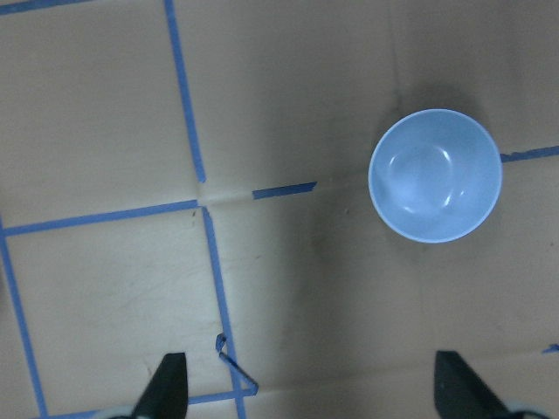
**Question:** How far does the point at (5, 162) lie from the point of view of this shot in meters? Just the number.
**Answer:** 0.44

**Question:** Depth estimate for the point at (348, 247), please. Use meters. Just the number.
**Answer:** 0.46

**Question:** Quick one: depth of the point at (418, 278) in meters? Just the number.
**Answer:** 0.47

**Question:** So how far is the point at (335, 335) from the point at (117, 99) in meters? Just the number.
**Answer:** 0.36

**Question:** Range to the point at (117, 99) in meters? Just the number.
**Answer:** 0.44

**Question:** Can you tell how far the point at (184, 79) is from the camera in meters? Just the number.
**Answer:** 0.43

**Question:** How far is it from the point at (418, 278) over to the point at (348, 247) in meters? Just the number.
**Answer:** 0.09

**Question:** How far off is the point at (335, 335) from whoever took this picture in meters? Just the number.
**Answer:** 0.47

